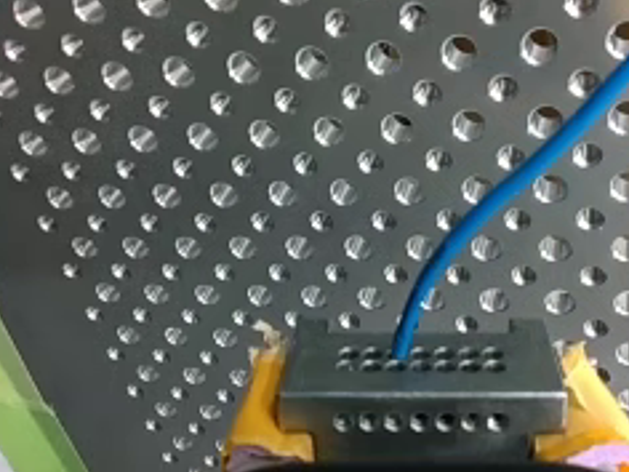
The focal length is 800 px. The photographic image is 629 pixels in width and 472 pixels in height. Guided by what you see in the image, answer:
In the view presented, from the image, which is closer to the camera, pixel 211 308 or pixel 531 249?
pixel 531 249

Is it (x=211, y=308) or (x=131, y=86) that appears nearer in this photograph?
(x=131, y=86)

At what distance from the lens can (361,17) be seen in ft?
0.67

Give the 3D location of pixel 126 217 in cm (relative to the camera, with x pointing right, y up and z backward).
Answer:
(-6.1, 0.6, -27.4)

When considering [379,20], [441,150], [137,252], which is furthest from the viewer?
[137,252]

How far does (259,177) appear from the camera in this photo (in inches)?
9.68

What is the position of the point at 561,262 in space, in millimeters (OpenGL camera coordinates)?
(72, -8, -227)

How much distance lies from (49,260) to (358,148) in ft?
0.43

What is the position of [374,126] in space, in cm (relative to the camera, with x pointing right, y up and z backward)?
(1.7, 3.0, -22.2)

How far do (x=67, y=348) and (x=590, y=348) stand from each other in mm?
201

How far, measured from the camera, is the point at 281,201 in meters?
0.25

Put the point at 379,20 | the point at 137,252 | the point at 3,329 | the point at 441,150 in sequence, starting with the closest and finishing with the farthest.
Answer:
the point at 379,20
the point at 441,150
the point at 137,252
the point at 3,329

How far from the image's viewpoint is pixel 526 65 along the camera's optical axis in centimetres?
19.7

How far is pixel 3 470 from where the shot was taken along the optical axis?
0.41 meters

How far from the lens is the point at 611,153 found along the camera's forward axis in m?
0.20

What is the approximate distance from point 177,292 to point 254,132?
0.08m

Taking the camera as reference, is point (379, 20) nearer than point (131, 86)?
Yes

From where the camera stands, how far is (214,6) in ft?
0.71

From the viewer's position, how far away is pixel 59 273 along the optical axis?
0.990ft

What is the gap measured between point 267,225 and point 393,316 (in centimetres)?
5.0

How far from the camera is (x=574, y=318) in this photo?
0.24m

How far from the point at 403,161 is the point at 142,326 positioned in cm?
13.1

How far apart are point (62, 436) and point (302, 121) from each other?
8.44 inches
